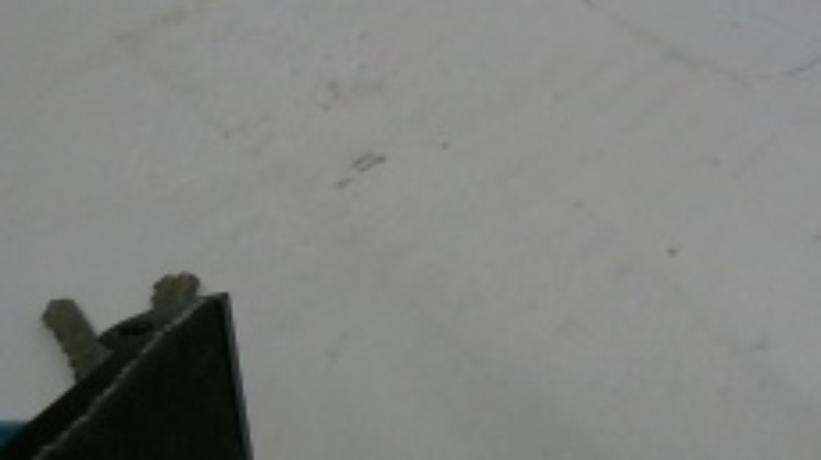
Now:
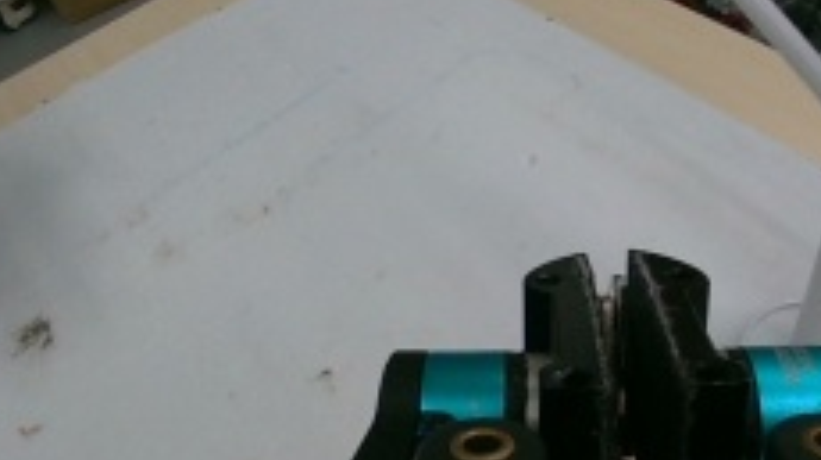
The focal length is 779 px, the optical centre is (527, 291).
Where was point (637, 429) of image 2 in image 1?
moved
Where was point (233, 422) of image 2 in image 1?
out of view
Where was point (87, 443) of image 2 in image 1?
out of view
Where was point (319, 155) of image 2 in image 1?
out of view
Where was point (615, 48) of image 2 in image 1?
out of view
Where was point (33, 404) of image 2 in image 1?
out of view
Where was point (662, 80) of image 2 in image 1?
out of view
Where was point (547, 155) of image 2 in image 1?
out of view
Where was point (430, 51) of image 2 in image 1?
out of view
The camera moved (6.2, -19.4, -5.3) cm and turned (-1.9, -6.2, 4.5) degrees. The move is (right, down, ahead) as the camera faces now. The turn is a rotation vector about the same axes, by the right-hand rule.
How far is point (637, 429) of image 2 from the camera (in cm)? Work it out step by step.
In image 1: it moved, so can't triangulate
Depth by eye ~ 9.7 cm
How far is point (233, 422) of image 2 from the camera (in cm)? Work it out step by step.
In image 1: out of view, so can't triangulate
Depth by eye ~ 33.9 cm
